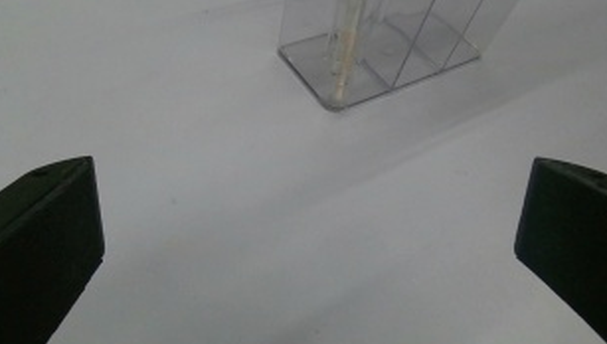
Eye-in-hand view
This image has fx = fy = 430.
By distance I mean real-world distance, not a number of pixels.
Measure the spot at 176,275 to the spot at 115,46, straight line. No need to be exact.
14 cm
Which of the spot at 194,176 and the spot at 99,313 is at the greater distance from the camera?
The spot at 194,176
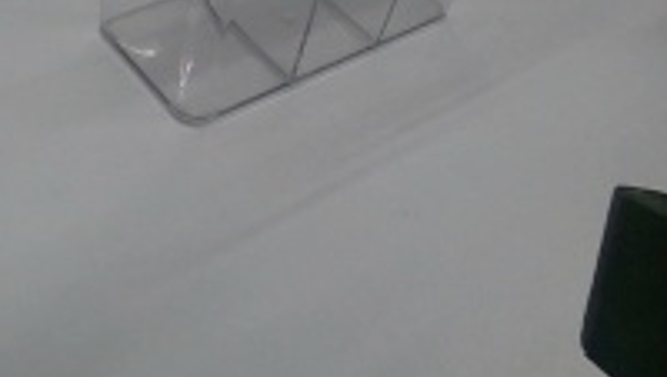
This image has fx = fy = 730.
Measure the spot at 535,85 to the spot at 521,245, straight line. No need to be exact.
8 cm
Which of the spot at 308,98 and the spot at 275,8 is at the greater distance from the camera?
The spot at 308,98
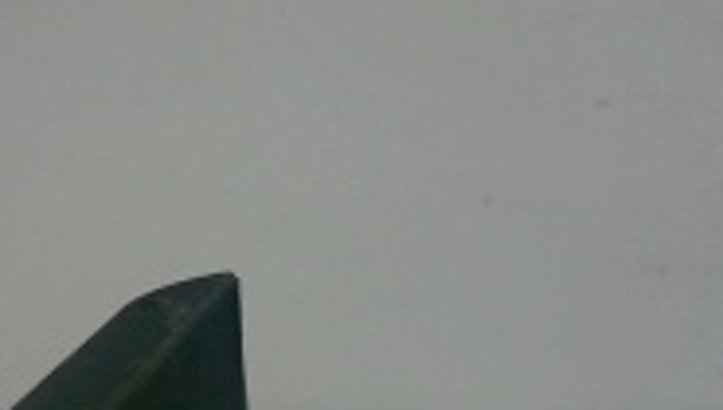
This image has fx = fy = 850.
Measure the spot at 287,212 to the spot at 13,87, straight line. No need to be exact.
13 cm
Which of the spot at 361,21 and the spot at 287,212 is at the greater distance from the camera?
The spot at 361,21
